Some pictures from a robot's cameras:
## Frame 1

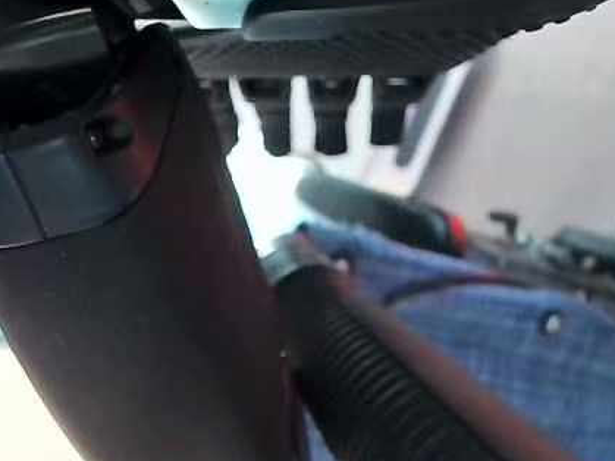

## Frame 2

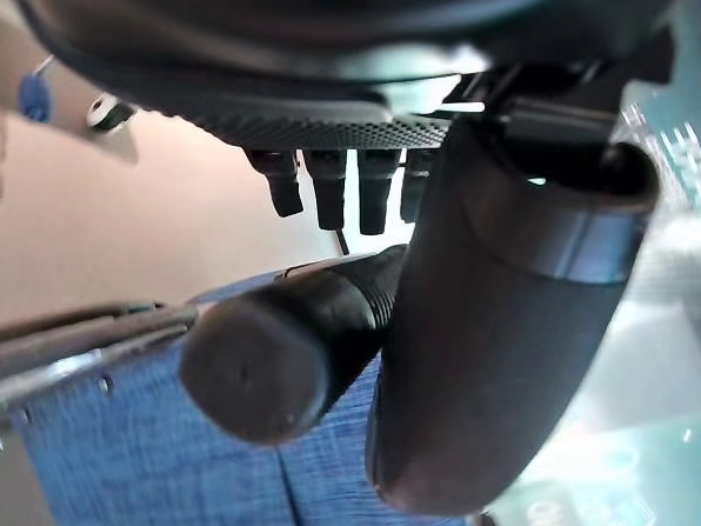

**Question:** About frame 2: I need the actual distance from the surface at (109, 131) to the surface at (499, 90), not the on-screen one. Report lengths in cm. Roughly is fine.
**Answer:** 99

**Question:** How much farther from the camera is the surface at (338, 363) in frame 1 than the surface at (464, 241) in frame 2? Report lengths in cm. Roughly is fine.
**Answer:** 3

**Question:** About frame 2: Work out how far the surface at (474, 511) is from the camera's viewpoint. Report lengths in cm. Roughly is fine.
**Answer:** 7

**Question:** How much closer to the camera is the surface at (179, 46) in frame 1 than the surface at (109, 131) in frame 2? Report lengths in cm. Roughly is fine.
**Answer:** 77

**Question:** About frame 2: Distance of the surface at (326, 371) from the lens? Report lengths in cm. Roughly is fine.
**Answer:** 8

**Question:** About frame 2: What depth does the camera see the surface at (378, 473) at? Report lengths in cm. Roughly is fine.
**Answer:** 8

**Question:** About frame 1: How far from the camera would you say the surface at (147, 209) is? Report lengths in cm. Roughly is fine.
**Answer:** 6

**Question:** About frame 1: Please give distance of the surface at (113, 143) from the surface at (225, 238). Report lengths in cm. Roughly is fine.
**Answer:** 2

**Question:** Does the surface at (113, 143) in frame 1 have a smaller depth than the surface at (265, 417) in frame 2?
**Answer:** yes

